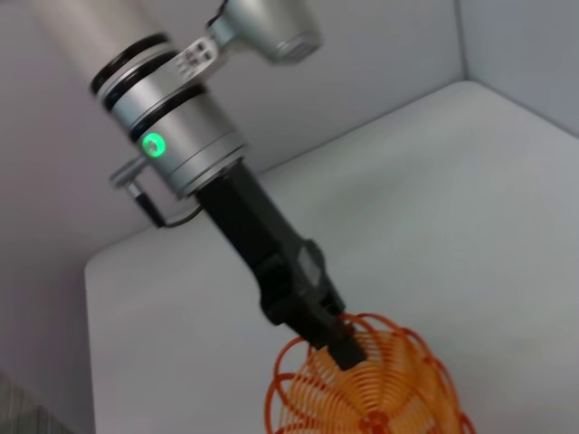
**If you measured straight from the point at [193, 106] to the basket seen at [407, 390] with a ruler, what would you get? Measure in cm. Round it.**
About 18 centimeters

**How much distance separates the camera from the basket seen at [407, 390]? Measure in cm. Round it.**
About 29 centimeters

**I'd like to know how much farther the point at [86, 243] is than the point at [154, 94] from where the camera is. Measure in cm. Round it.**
About 46 centimeters

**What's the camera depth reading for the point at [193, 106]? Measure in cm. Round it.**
About 28 centimeters

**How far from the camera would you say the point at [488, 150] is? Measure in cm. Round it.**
About 60 centimeters

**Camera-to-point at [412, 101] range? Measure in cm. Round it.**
About 74 centimeters

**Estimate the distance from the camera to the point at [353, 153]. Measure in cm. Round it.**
About 66 centimeters

